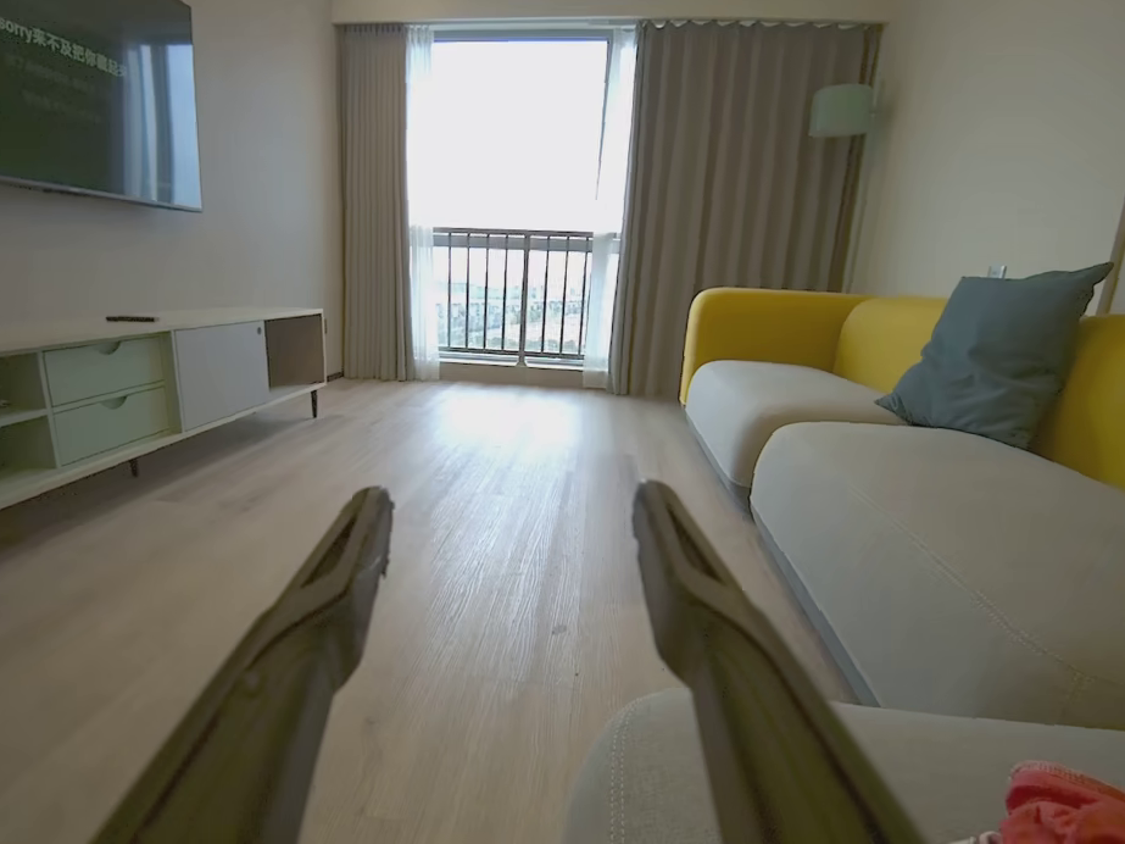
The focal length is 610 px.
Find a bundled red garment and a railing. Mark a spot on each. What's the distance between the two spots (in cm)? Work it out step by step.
Bundled red garment: at (1069, 809), depth ≈ 27.4 cm
Railing: at (511, 272), depth ≈ 385.8 cm
Offset across the image ≈ 108.0 cm
Depth offset = 385.8 - 27.4 = 358.4 cm
Distance = √(offset across the image² + depth offset²) = √(108.0² + 358.4²) = 374.3 cm
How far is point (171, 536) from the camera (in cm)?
158.4
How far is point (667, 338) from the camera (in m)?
3.685
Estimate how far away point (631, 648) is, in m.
1.167
